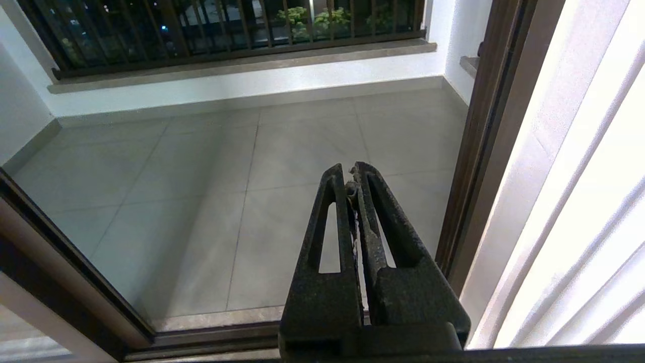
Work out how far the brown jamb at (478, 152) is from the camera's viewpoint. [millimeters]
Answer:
519 millimeters.
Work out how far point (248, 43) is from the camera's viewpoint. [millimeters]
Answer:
2093 millimeters.
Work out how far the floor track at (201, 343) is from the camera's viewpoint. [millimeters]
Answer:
976 millimeters.
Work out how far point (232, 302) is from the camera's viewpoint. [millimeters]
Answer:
1056 millimeters.
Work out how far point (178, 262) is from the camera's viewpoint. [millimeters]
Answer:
1174 millimeters.
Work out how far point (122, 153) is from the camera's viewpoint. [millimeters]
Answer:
1667 millimeters.
